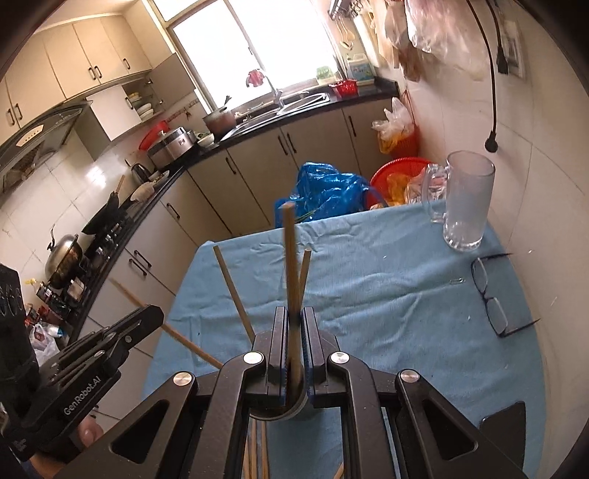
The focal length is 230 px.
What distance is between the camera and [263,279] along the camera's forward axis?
0.43 metres

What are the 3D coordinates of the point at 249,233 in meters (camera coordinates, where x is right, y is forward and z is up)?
(-0.327, 1.791, 0.172)

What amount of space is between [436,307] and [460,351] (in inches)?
3.03

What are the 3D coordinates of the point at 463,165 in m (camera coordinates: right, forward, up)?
(0.257, 0.244, 0.132)

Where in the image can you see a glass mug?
(466,206)

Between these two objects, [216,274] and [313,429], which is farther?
[216,274]

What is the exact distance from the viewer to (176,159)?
1317 millimetres

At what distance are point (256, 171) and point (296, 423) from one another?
4.490 feet

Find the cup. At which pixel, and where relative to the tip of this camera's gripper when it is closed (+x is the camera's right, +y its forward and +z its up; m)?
[295,411], offset (0.003, 0.052, -0.115)

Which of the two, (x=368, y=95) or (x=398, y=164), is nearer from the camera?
(x=398, y=164)

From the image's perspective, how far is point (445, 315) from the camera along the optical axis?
25.4 cm

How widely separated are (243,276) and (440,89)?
32.05 inches

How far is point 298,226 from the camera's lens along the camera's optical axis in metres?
0.49

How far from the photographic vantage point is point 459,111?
411 millimetres

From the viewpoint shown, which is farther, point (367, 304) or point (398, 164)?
point (398, 164)

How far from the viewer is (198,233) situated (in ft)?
4.74

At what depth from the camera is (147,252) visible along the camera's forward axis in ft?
3.34

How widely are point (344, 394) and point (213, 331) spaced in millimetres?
375

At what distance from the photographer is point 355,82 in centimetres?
96.1
